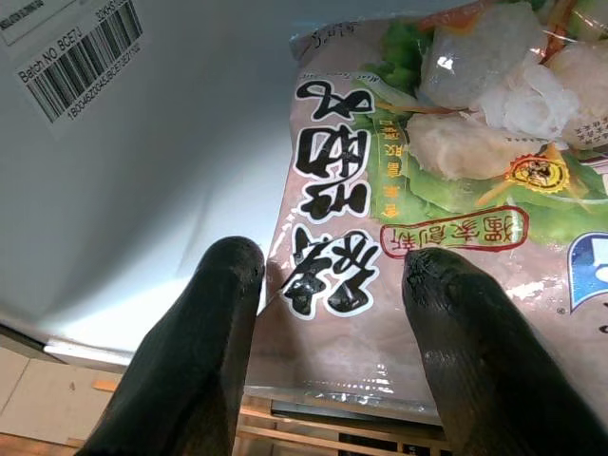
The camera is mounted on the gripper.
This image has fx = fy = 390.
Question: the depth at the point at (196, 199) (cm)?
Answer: 15.0 centimetres

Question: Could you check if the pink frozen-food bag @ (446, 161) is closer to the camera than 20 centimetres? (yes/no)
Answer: yes

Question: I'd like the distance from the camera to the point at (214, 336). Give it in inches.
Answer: 2.5 inches

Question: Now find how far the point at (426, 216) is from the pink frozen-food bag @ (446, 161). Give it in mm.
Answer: 18 millimetres

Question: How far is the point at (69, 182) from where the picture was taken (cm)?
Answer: 13.5 centimetres

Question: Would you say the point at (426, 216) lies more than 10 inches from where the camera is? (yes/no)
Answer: no

